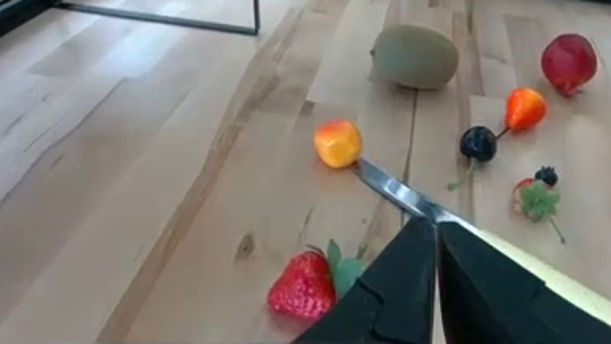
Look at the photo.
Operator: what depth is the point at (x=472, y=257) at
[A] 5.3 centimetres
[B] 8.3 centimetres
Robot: [B] 8.3 centimetres
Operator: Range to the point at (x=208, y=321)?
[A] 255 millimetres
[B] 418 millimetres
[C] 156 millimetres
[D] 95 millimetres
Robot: [A] 255 millimetres
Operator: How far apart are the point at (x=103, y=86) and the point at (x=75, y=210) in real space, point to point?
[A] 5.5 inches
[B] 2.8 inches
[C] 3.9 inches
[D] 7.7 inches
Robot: [A] 5.5 inches
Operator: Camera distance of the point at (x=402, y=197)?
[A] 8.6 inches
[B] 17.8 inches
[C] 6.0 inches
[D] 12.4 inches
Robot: [D] 12.4 inches
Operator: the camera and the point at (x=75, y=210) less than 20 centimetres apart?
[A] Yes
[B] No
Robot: [B] No
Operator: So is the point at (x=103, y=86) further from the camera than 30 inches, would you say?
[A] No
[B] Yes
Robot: [A] No
